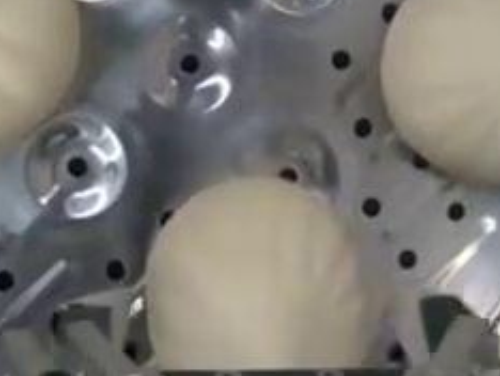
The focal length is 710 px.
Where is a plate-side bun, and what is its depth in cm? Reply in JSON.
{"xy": [257, 283], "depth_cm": 21.3}
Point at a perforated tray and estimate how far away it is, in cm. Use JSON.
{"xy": [184, 69], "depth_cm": 23.5}
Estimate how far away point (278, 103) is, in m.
0.237
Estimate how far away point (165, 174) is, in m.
0.235
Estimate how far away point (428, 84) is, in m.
0.218
